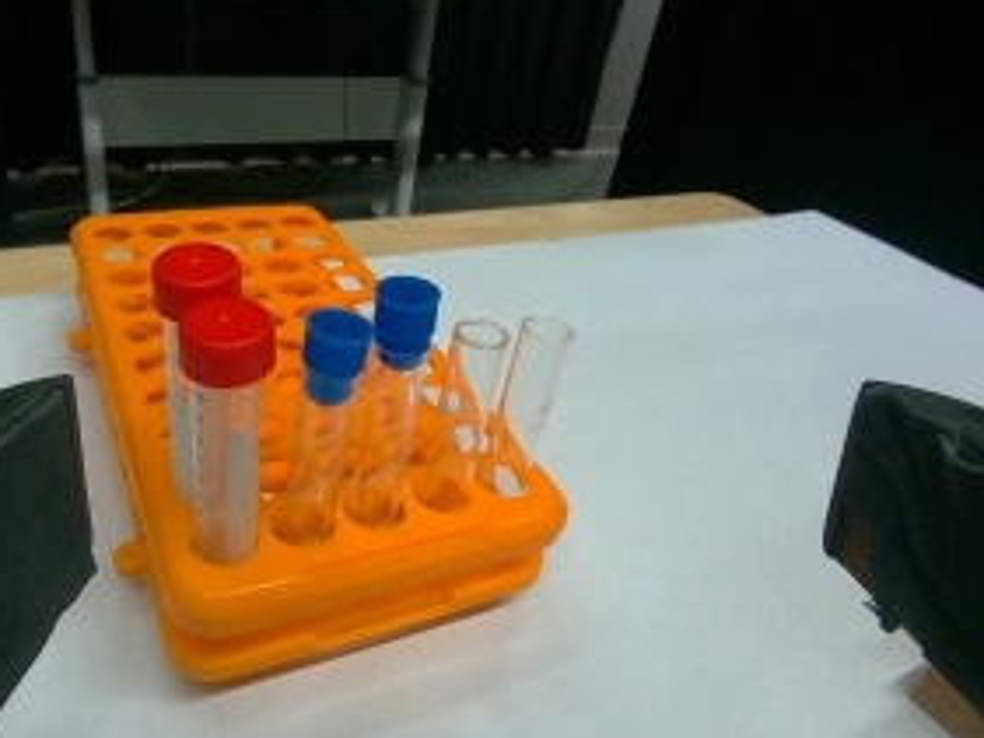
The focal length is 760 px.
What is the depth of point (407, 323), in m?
0.183
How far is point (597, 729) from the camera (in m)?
0.228
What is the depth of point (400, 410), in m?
0.202
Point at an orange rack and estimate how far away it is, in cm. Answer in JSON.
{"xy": [257, 613], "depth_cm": 19.8}
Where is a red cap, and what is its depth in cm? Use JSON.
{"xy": [229, 351], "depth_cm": 16.0}
